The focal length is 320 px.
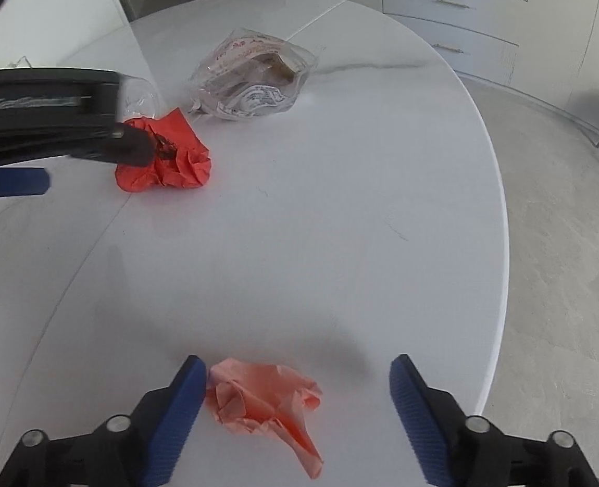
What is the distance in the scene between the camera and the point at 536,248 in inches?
36.79

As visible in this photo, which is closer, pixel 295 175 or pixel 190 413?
pixel 190 413

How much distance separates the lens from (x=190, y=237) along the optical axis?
17.8 cm

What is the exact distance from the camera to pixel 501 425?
0.65m

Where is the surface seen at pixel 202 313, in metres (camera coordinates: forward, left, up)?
(0.151, 0.048, -0.034)

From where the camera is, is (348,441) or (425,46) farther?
(425,46)

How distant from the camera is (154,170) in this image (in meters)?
0.19

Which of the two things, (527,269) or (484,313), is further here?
(527,269)

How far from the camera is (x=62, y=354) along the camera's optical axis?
0.15m

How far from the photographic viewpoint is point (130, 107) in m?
0.22

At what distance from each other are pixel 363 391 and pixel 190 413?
0.232ft

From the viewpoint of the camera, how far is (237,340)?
0.14 m

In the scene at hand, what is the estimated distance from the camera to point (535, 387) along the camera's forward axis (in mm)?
688

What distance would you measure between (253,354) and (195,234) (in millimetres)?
80

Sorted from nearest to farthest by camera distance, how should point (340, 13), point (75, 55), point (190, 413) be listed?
point (190, 413) → point (340, 13) → point (75, 55)

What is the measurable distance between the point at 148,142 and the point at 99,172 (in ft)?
0.49

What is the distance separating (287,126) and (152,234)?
11.8 cm

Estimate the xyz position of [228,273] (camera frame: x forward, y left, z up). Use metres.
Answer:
(0.161, 0.036, -0.015)

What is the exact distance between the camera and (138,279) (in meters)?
0.17

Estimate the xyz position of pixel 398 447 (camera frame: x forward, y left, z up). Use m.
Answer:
(0.106, -0.041, -0.081)

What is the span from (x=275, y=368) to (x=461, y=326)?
85 mm

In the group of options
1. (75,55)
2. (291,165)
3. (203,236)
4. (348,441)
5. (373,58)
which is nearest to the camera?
(348,441)

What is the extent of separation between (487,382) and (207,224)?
0.17 m
